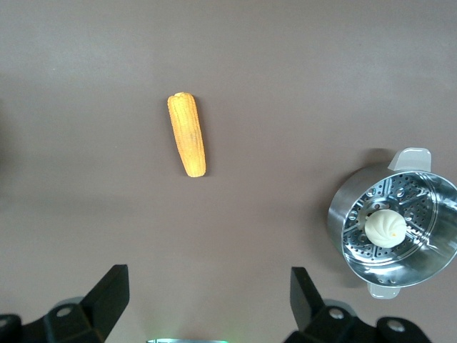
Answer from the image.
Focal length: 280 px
What's the grasp width for the corn @ (x=181, y=103)?
Roughly 0.046m

When you look at this photo, can you tell me which of the two, the corn @ (x=181, y=103) or the perforated steel steamer pot @ (x=403, y=186), is positioned farther away from the camera that took it?
The perforated steel steamer pot

Compute the real length of the corn @ (x=181, y=103).
Roughly 0.153m

